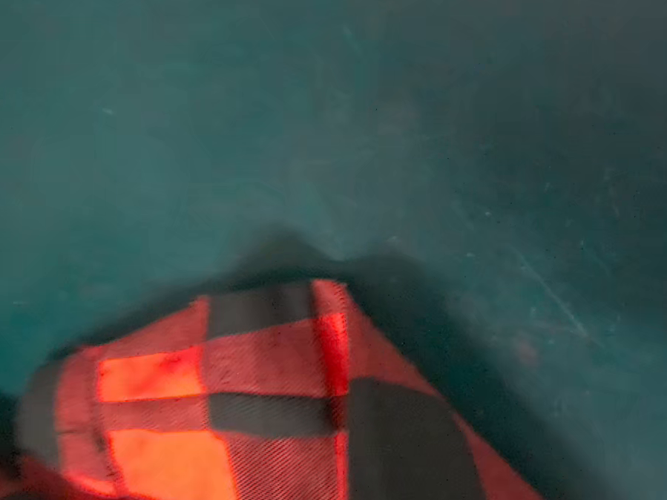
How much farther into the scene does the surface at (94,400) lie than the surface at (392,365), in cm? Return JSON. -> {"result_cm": 2.4}
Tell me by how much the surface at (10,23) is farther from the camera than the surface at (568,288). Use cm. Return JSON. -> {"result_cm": 3.7}
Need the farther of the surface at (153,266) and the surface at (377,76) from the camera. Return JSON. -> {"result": "surface at (153,266)"}
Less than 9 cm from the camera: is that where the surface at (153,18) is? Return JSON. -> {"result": false}
